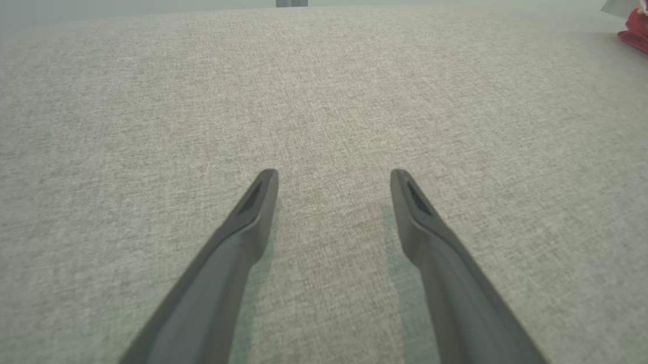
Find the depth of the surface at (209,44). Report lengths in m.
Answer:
Around 0.184 m.
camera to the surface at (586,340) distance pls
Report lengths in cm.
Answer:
I'd say 8.9 cm.
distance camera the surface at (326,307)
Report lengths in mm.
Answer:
Roughly 88 mm.
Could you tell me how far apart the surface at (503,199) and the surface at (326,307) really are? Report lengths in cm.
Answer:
Best guess: 8.6 cm.
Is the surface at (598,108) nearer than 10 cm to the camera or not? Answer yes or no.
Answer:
no
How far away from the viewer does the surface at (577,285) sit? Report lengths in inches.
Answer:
Somewhere near 3.9 in.
